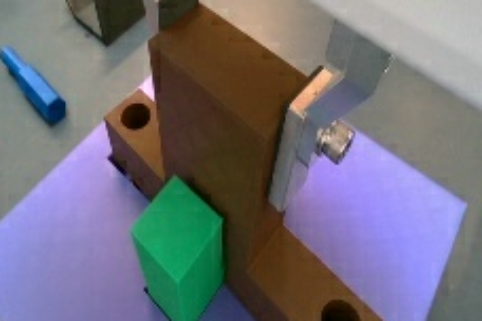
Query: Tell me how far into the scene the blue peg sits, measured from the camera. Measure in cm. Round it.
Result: 32 cm
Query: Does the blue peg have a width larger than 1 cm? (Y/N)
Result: Y
